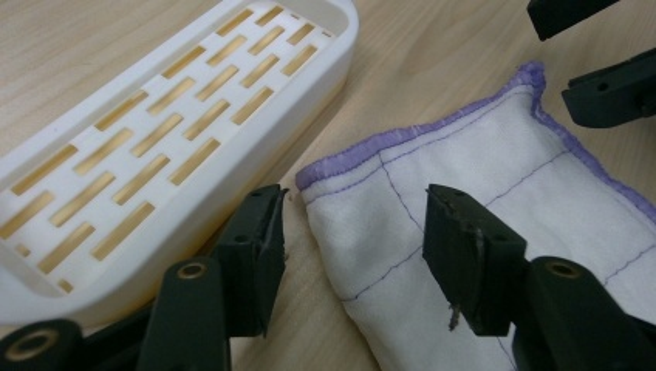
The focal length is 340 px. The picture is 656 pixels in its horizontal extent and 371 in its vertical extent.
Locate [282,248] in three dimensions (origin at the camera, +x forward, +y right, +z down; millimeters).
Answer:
(97, -13, 18)

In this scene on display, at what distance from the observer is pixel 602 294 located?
5.7cm

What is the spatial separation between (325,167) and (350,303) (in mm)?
47

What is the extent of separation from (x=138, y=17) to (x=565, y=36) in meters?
0.228

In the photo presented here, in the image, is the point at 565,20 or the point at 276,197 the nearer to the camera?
the point at 276,197

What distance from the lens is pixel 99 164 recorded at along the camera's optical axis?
11.4 cm

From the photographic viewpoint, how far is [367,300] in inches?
4.18

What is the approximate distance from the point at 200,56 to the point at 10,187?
8.0 cm

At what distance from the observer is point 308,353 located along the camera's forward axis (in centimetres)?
10.7

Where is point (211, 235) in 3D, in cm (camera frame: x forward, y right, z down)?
(11.3, -3.9, 1.7)

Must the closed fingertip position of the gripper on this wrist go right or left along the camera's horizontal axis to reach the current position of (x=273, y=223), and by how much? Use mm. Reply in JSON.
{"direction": "left", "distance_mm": 23}

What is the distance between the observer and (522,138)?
146 mm

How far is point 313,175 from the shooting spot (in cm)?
12.3

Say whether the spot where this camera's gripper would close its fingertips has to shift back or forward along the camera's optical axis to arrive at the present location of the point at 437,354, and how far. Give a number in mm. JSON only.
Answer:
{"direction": "back", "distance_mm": 27}

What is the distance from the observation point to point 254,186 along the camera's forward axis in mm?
126

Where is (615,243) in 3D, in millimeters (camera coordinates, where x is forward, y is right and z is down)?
(125, 107, 22)

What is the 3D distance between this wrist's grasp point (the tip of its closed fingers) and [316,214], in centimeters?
1.4

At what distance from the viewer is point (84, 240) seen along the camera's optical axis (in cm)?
10.2

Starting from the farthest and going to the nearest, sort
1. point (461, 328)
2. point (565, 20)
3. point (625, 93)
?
1. point (565, 20)
2. point (625, 93)
3. point (461, 328)

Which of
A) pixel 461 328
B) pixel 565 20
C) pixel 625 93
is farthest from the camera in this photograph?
pixel 565 20

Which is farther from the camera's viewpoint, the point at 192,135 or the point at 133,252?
the point at 192,135

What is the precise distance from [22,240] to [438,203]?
12.2 centimetres

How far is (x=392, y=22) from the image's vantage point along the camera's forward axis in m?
0.178

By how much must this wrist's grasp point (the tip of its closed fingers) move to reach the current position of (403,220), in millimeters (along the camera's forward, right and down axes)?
(-8, 14, 3)

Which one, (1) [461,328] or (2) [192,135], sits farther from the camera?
(2) [192,135]

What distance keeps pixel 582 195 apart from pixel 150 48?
0.197 metres

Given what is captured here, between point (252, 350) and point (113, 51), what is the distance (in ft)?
0.462
